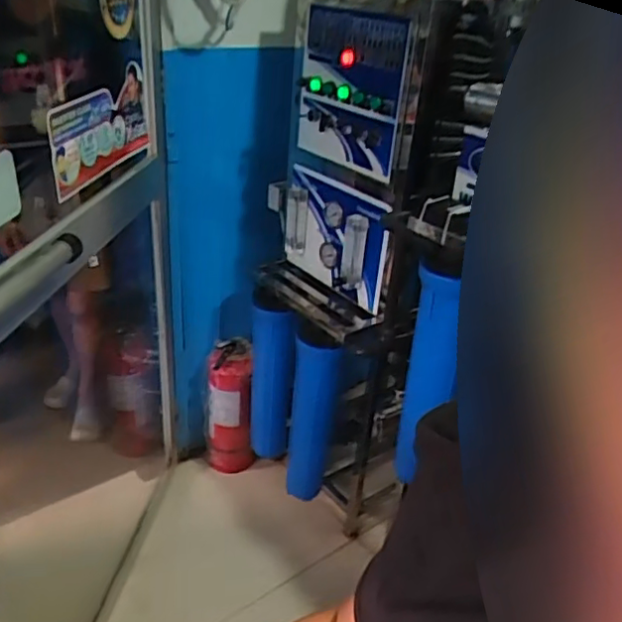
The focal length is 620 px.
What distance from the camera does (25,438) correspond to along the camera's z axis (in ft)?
6.859

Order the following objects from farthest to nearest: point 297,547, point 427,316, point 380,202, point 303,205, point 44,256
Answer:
point 297,547, point 303,205, point 380,202, point 427,316, point 44,256

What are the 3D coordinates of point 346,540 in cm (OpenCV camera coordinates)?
(10.2, 65.7, 177.0)

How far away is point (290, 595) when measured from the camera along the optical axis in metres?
1.629

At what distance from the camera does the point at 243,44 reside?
1.490 metres

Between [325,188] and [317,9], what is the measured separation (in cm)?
39.8

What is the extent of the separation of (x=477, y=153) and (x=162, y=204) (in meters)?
0.730

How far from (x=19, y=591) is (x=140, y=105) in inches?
45.05

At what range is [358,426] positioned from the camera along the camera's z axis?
1.969 m

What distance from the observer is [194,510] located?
178.5 centimetres

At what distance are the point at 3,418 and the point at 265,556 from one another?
103.4 cm

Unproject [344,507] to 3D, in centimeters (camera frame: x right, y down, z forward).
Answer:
(9.9, 57.7, 181.3)

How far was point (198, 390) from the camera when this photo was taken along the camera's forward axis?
185.0cm

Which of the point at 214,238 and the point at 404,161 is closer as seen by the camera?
the point at 404,161

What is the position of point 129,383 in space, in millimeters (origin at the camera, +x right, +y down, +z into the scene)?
(-544, 217, 1832)

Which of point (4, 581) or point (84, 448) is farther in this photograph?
point (84, 448)

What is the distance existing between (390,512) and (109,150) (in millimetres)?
1299

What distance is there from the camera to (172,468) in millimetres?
1907

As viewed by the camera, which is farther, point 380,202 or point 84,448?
point 84,448

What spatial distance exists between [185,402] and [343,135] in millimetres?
937

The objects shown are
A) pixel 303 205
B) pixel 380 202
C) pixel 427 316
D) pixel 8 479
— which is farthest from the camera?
pixel 8 479

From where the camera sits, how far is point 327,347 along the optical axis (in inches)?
56.44

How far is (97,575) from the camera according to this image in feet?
5.182
